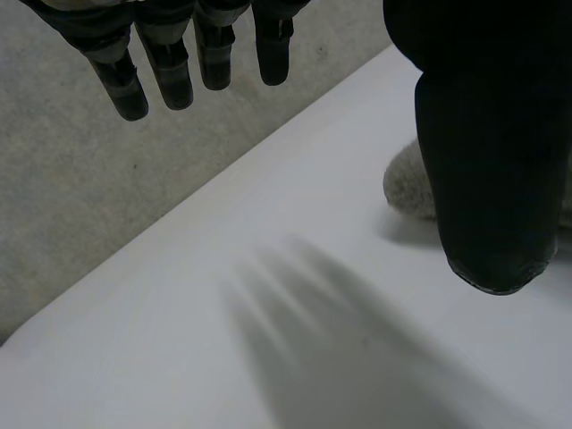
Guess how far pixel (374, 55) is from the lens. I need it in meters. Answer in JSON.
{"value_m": 0.751}

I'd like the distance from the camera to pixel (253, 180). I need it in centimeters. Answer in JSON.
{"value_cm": 54.4}

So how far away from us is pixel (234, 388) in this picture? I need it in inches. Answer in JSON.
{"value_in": 9.2}

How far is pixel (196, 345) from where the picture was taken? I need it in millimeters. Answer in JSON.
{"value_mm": 295}

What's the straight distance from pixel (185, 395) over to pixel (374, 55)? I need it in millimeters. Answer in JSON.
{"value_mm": 738}

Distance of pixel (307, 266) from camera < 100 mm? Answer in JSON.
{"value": false}

